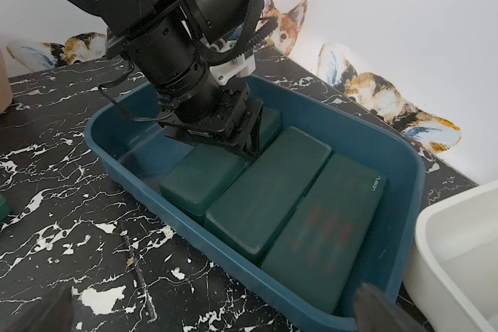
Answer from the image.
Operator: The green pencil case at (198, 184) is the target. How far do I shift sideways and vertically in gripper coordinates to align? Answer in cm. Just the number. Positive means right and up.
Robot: (-1.9, -9.8)
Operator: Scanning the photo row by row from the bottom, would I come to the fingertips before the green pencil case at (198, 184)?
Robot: yes
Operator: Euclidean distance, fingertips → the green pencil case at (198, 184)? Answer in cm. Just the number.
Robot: 22.3
